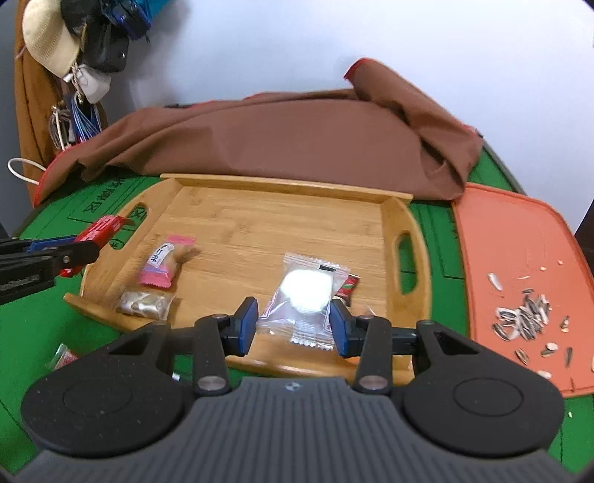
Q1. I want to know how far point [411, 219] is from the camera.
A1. 29.3 cm.

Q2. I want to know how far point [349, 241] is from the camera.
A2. 31.0 cm.

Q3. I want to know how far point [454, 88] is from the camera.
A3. 66.3 cm.

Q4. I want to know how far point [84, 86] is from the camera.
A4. 52.7 cm.

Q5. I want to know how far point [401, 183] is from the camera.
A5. 36.9 cm.

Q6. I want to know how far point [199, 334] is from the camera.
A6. 8.1 cm.

